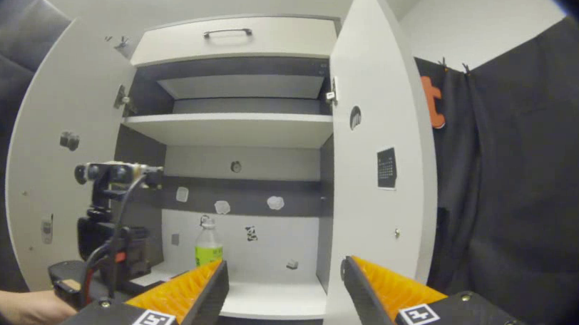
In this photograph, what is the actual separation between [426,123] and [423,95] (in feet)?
0.100

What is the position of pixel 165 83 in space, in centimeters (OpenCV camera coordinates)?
(-36.0, -26.8, 56.5)

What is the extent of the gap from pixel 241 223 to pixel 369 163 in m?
0.534

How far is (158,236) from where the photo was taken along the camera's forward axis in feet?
2.019

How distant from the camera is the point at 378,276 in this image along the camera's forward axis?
0.109m

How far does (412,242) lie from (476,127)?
3.753 ft

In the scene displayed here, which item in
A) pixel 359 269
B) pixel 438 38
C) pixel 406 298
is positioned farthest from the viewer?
pixel 438 38

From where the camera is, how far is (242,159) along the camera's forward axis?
2.366ft

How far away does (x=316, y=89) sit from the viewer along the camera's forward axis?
2.149 feet

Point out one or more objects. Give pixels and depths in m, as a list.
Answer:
- bottle (209, 248): 0.428 m
- drawer (231, 41): 0.456 m

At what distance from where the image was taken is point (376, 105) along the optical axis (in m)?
0.243

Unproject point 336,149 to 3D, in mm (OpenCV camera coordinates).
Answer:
(87, -28, 419)

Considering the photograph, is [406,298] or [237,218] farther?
[237,218]

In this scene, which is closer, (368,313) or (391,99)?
(368,313)

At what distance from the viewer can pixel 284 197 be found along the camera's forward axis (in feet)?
2.313

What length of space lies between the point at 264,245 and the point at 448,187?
0.814 meters

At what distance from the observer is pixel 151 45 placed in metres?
0.438

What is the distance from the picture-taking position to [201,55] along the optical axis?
444 mm
